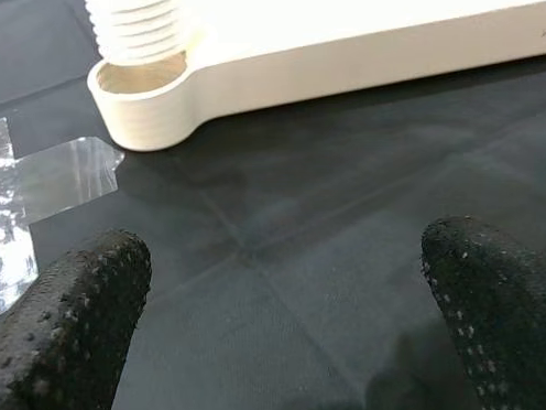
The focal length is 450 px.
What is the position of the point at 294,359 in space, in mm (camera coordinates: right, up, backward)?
(7, -54, -155)

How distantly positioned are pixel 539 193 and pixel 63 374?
8.01 inches

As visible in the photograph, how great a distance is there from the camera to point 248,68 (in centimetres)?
22.7

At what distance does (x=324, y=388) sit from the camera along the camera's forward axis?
148 mm

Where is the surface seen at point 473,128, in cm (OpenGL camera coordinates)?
(10.2, 3.9, -23.0)

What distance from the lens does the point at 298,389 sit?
14.8cm

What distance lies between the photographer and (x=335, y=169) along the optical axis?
216 mm

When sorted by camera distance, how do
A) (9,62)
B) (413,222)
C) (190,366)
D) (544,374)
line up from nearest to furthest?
(544,374), (190,366), (413,222), (9,62)

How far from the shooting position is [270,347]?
0.158 metres

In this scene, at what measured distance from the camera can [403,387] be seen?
5.83 inches

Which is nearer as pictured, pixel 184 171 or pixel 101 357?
pixel 101 357

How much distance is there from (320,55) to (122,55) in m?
0.099

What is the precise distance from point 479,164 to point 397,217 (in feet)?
0.174

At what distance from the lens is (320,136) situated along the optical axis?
0.232 m

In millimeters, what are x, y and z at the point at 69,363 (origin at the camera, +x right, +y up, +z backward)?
(-29, -23, -62)

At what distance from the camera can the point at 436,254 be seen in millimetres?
95

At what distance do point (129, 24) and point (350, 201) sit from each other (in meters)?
0.124

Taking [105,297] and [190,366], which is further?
[190,366]

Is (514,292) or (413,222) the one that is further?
(413,222)

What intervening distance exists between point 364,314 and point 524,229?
0.079 metres

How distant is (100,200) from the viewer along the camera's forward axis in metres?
0.211

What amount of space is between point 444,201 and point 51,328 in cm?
17.6

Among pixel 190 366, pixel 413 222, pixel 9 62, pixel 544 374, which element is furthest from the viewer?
pixel 9 62
